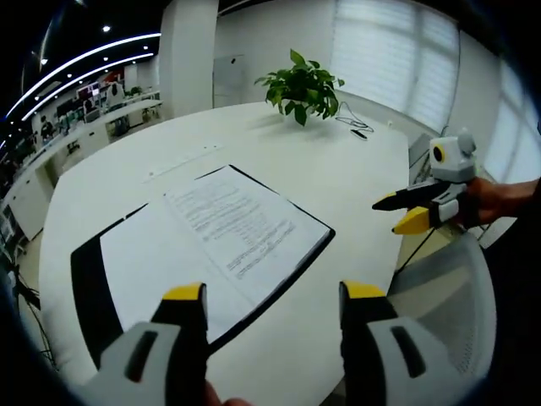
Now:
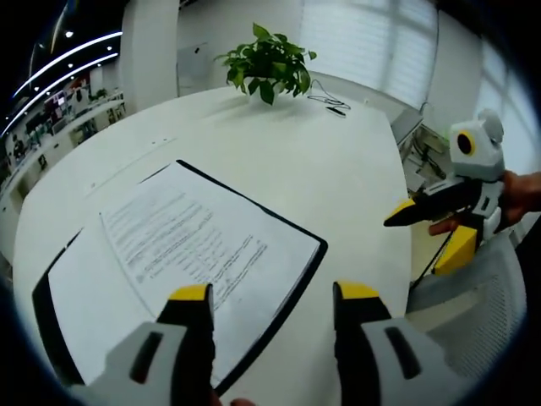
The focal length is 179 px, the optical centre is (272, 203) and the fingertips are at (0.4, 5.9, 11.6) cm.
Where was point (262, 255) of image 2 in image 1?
[292, 231]
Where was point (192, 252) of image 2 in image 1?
[245, 226]
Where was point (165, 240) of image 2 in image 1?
[225, 217]
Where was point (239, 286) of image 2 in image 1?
[276, 247]
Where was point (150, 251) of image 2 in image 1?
[214, 223]
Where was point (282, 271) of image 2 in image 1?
[304, 242]
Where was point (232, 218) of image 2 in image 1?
[273, 208]
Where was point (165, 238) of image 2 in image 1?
[225, 216]
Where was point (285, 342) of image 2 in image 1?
[295, 298]
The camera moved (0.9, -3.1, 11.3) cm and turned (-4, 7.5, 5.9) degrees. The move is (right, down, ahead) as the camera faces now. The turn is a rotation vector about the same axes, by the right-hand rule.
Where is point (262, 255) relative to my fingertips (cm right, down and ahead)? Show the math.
Same point in image 1: (292, 231)
Lens distortion: small
With the camera's turn undone = (292, 231) rotated by (4, -7.5, -5.9) degrees = (271, 217)
Shift in y = 217 − 255 = -38 px
Pixels from centre = 217 − 203 = 14 px
Depth = (focal length × move down − pixels from centre × move ahead) / shift = (179 × (-3.1) − 14 × 11.3) / (-38) = (-554.9 − 158.2) / (-38) = -713.1 / (-38) = 18.8 cm
Right of the camera ≈ -1.1 cm
Down from the camera ≈ 5.7 cm
From the fingertips = (right, down, depth) − fingertips = (-1.1, 5.7, 18.8) − (0.4, 5.9, 11.6) = (-1.5, -0.2, 7.2) cm
Would the fingertips close on that exact spot? no
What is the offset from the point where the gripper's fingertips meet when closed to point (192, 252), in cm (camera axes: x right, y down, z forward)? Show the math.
Same point in image 1: (245, 226)
Lens distortion: too large to triangulate
Estimated depth ≈ 18.1 cm
Right of the camera ≈ -9.0 cm
Down from the camera ≈ 5.5 cm
From the fingertips = (right, down, depth) − fingertips = (-9.0, 5.5, 18.1) − (0.4, 5.9, 11.6) = (-9.4, -0.4, 6.5) cm
Would the fingertips close on that exact spot? no
